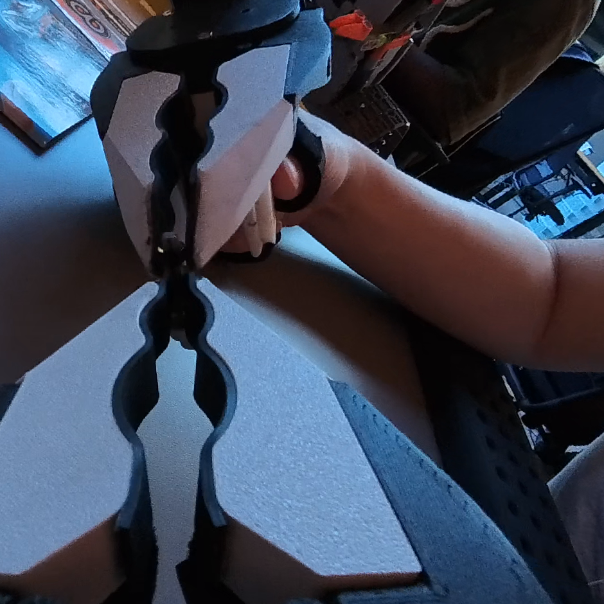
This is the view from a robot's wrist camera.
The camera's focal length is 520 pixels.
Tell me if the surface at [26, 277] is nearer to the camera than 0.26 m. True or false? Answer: true
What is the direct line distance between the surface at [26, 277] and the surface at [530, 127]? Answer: roughly 1362 mm
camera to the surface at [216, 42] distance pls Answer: Its depth is about 202 mm.
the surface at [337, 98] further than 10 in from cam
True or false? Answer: true
